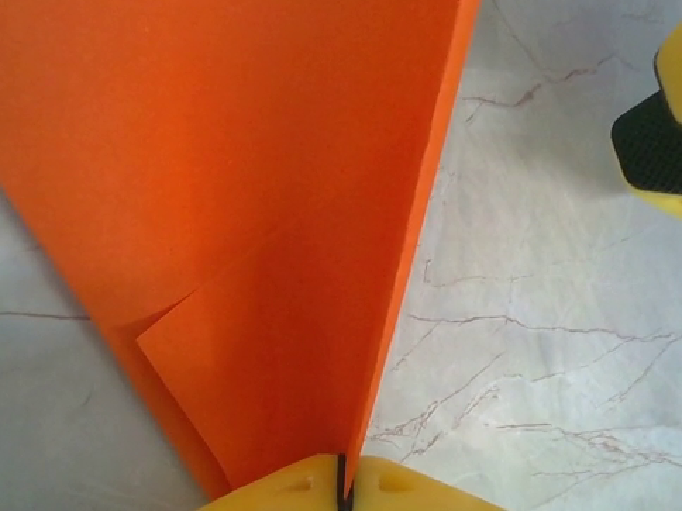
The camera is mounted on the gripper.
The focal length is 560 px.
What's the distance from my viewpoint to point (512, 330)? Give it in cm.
12.5 centimeters
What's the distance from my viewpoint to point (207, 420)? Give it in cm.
8.3 centimeters
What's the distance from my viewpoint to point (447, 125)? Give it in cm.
12.0 centimeters
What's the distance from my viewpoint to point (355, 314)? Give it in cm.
9.3 centimeters
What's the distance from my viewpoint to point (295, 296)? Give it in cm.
9.0 centimeters
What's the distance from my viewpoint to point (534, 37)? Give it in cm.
14.4 centimeters
